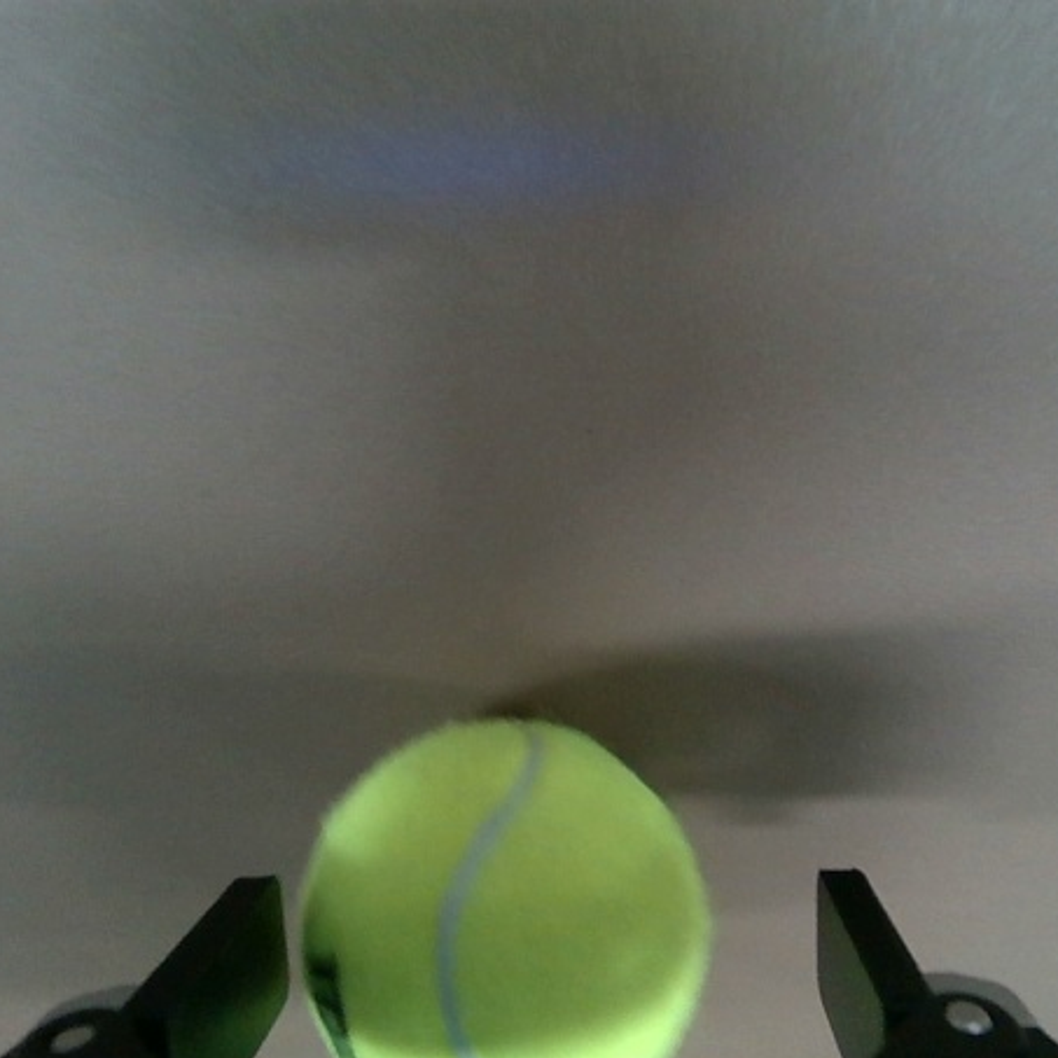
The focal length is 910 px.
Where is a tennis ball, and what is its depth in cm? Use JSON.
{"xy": [505, 921], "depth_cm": 12.9}
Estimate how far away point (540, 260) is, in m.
0.127
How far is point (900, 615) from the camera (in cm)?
15.2
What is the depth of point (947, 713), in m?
0.162
